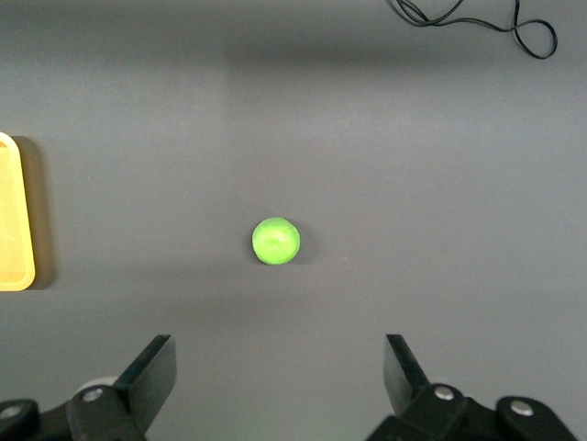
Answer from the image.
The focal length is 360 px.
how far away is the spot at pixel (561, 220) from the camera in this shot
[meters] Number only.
0.590
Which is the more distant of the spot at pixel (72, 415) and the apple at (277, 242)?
apple at (277, 242)
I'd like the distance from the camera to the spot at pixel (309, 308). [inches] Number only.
24.1
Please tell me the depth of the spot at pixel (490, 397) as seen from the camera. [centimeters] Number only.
63.9
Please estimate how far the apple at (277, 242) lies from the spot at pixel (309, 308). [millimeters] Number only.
154
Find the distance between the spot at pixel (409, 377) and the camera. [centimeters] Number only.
11.5
